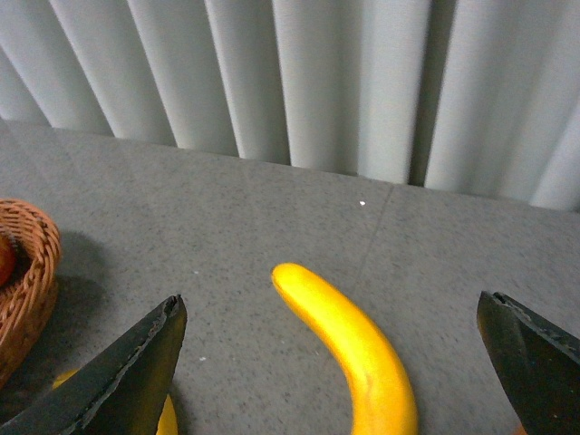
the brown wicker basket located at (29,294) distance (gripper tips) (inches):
10.9
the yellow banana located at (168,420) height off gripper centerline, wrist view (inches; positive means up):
-6.6
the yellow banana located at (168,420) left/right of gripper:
left
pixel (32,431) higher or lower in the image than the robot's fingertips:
lower
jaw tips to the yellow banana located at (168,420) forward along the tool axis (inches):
2.6
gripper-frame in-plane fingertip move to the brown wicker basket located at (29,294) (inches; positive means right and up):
(-8.3, -4.6)
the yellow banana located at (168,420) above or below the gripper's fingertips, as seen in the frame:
below
